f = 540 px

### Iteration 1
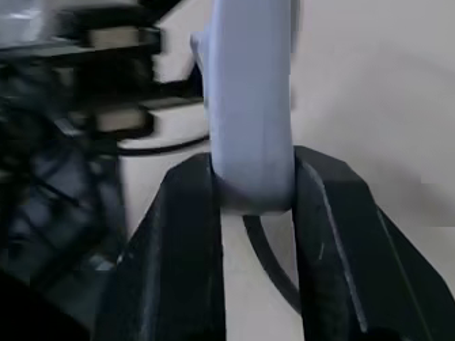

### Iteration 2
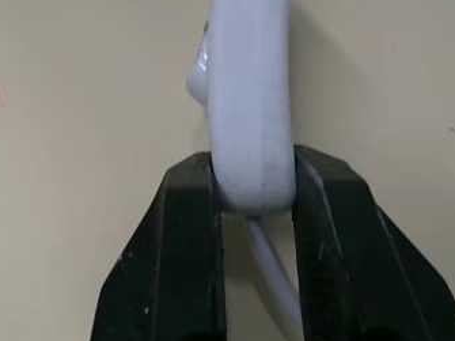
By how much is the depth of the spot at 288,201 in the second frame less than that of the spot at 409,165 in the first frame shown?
18.9 centimeters
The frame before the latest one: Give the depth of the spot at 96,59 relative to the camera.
22.9 centimeters
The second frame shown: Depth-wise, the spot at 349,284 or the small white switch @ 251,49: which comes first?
the spot at 349,284
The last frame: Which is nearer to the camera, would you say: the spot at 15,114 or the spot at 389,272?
the spot at 389,272
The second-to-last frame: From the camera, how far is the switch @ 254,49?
9.2 centimeters
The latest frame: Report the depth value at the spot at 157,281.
6.7 centimeters
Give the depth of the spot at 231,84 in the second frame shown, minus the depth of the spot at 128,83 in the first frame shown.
-15.4 centimeters
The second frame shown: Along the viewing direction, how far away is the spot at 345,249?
7.0 centimeters
